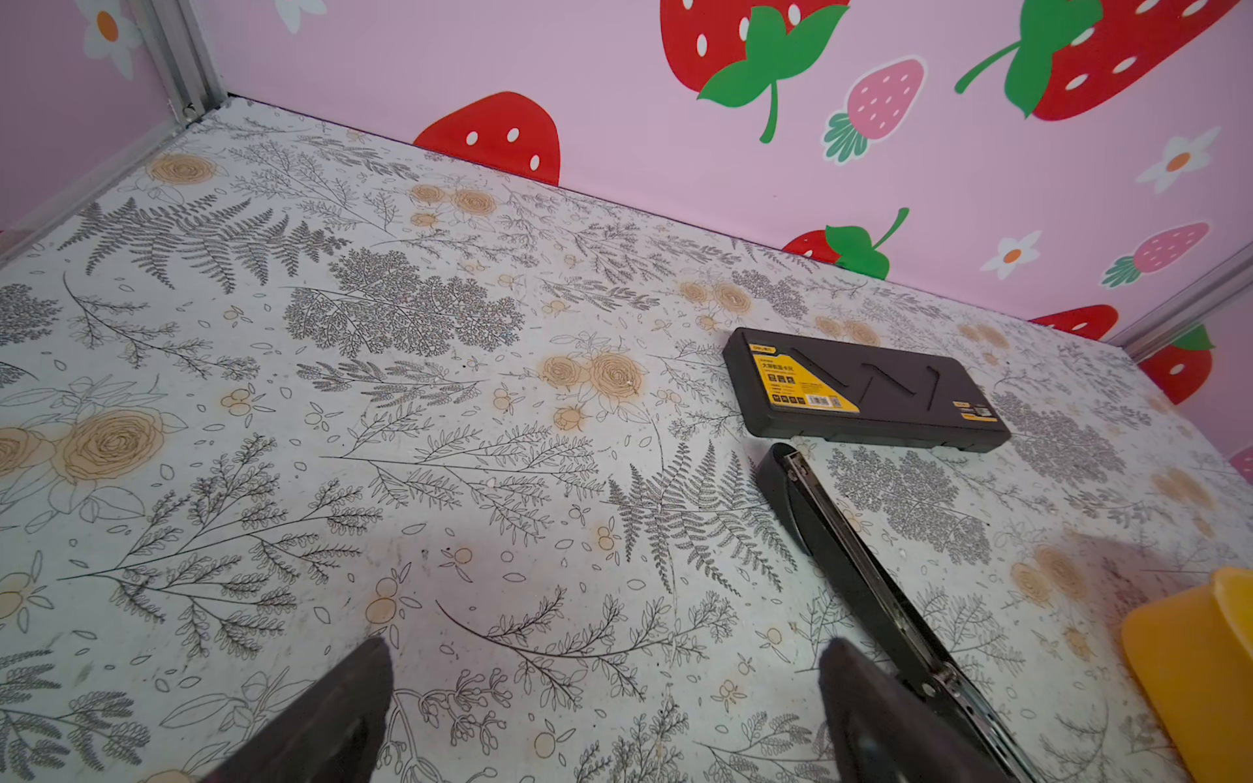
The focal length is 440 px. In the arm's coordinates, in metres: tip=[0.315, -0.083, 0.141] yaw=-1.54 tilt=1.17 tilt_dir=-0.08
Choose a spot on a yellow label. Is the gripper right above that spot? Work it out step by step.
Yellow label: pixel (793, 387)
Going straight down, the gripper lands at: (530, 736)
Error right in the picture: about 0.177 m
Error up in the picture: about 0.206 m
Picture right, in the arm's axes = (cos(yaw), sin(yaw)) = (cos(-1.54), sin(-1.54)) = (0.031, -1.000)
Picture up, in the arm's axes = (-sin(yaw), cos(yaw)) = (1.000, 0.031)
Move = error right * picture right + error up * picture up = 0.177 * (0.031, -1.000) + 0.206 * (1.000, 0.031) = (0.211, -0.171) m
Goal = tip + move = (0.315, -0.083) + (0.211, -0.171) = (0.526, -0.254) m
Length of the move = sqrt(0.211^2 + (-0.171)^2) = 0.272 m
Lined up (within 0.02 m)? 0.272 >= 0.02, so no
